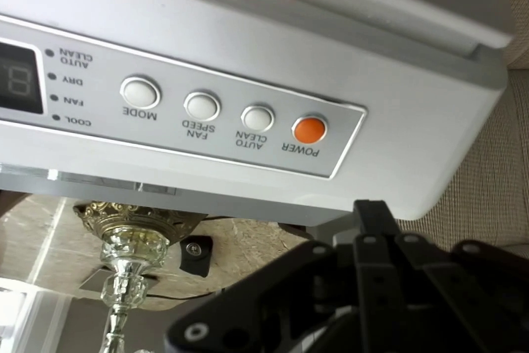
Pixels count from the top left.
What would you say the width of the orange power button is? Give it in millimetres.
17mm.
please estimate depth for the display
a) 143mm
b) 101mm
a
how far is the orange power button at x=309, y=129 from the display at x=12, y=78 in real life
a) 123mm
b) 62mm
a
